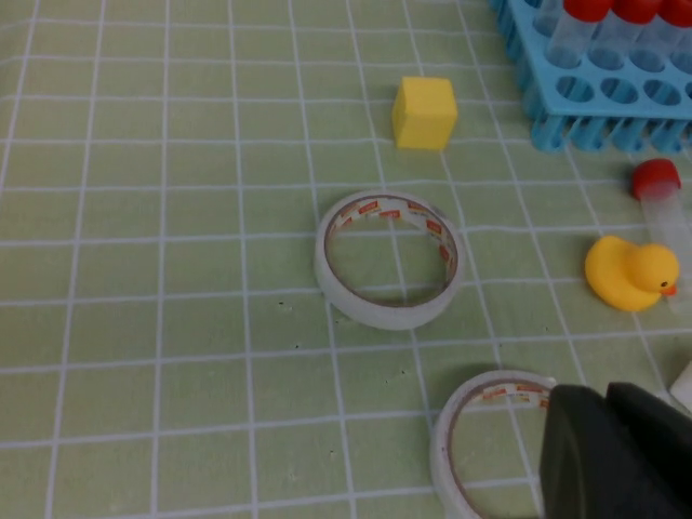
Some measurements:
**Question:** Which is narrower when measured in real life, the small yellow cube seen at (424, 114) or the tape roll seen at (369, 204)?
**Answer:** The small yellow cube.

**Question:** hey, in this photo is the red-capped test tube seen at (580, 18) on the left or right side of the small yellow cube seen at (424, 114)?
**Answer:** Right.

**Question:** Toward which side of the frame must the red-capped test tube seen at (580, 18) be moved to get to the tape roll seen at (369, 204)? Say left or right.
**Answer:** Left.

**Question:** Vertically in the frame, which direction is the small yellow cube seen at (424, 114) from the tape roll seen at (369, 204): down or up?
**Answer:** Up.

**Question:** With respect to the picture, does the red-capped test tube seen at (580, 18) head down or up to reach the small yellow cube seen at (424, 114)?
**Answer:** Down.

